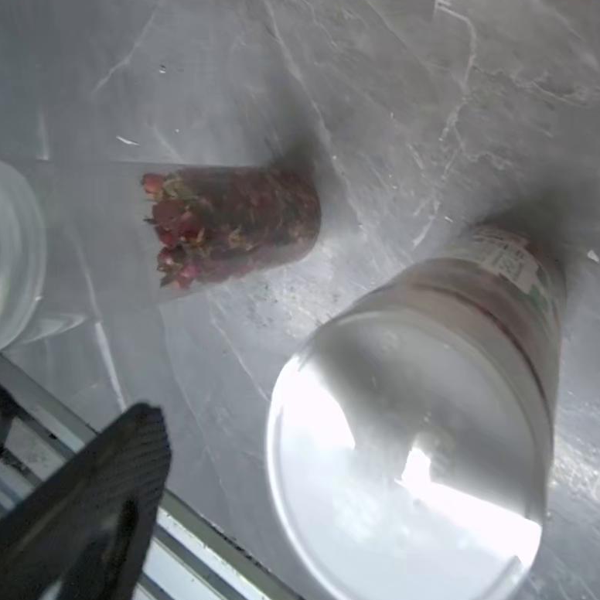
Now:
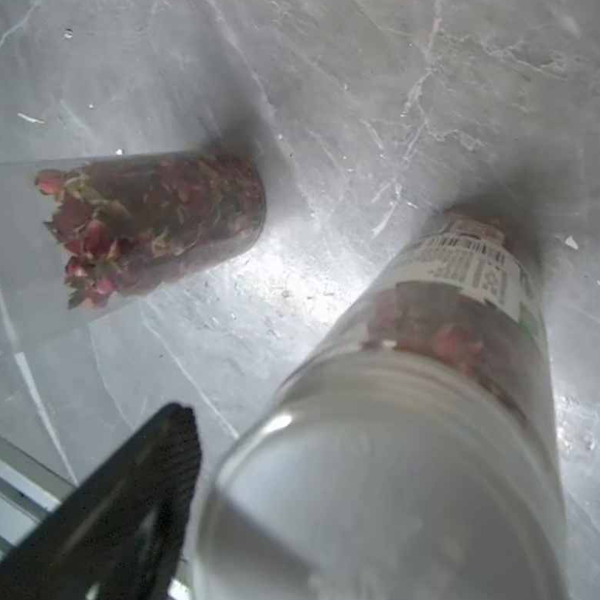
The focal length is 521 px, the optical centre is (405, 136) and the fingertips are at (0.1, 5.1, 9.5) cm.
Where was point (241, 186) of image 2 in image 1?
[301, 199]
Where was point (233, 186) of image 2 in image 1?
[294, 198]
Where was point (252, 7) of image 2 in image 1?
[314, 46]
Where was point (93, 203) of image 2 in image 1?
[186, 199]
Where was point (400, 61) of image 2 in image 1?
[440, 92]
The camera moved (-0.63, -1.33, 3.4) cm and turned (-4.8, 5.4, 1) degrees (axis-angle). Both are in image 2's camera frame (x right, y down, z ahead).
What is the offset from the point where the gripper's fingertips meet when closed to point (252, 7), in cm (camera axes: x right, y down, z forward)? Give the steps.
Match in image 1: (314, 46)
Lens distortion: small
Corrected for the turn = (314, 46) rotated by (4.8, -5.4, -1) degrees = (258, 0)
Shift in y = 0 − 7 = -7 px, too small to triangulate
Depth ≈ 26.7 cm
Right of the camera ≈ -7.9 cm
Down from the camera ≈ -6.2 cm
From the fingertips = (right, down, depth) − fingertips = (-7.9, -6.2, 26.7) − (0.1, 5.1, 9.5) = (-8.0, -11.3, 17.2) cm
Between the fingers? no
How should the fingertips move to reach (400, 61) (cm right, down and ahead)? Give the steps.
Match in image 1: (440, 92)
Lens distortion: small, but non-square pixels can throw off triangulation
Depth ≈ 25.0 cm
Right of the camera ≈ -0.2 cm
Down from the camera ≈ -3.4 cm
From the fingertips = (right, down, depth) − fingertips = (-0.2, -3.4, 25.0) − (0.1, 5.1, 9.5) = (-0.3, -8.5, 15.5) cm
Between the fingers? no
